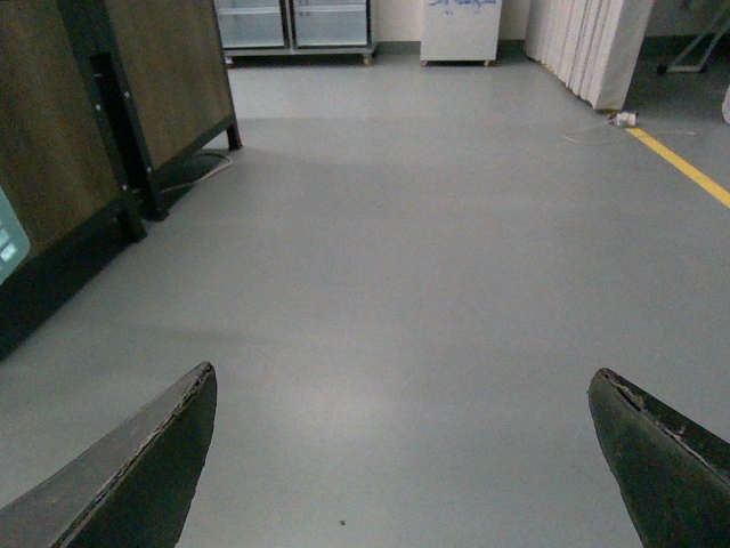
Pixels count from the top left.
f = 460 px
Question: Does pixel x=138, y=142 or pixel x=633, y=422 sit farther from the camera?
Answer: pixel x=138, y=142

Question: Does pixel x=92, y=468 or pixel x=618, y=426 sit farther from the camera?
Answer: pixel x=618, y=426

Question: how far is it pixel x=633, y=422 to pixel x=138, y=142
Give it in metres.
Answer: 1.420

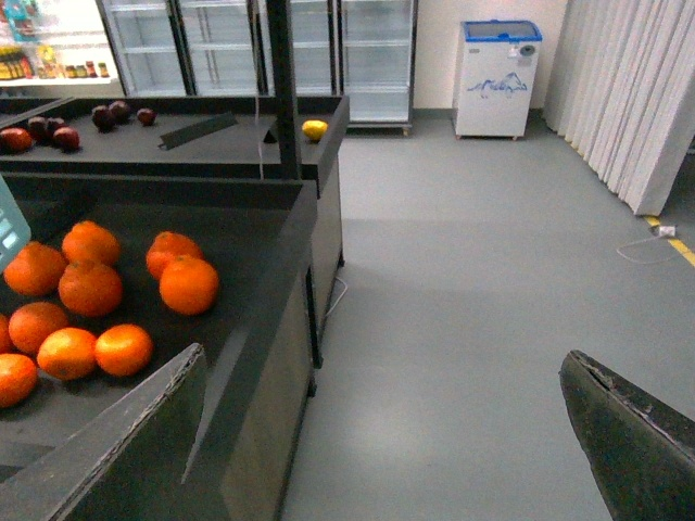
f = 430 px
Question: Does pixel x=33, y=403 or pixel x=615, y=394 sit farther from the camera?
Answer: pixel x=33, y=403

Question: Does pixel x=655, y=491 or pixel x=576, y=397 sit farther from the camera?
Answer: pixel x=576, y=397

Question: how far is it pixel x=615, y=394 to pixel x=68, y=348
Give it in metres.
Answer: 0.702

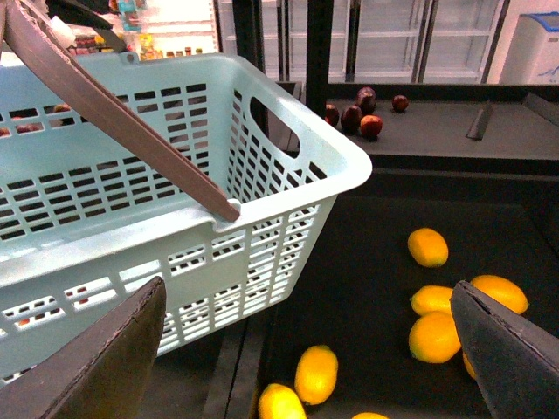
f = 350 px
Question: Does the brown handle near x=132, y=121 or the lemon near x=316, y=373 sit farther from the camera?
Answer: lemon

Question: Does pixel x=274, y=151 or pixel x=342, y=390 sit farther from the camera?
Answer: pixel x=342, y=390

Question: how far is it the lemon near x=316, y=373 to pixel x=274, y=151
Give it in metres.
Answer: 0.293

